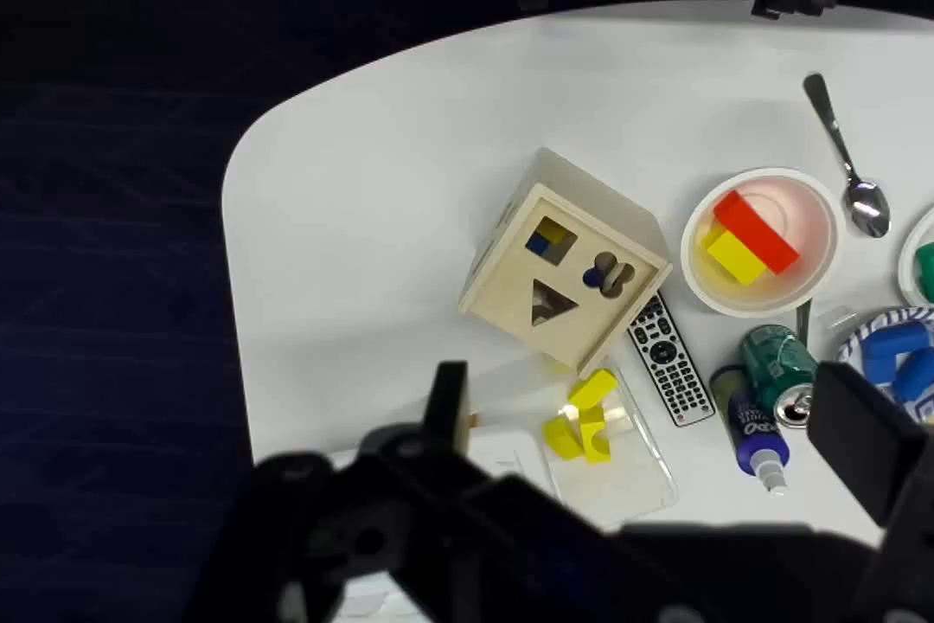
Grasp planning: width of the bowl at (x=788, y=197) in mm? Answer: 161
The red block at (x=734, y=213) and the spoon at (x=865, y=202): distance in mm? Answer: 137
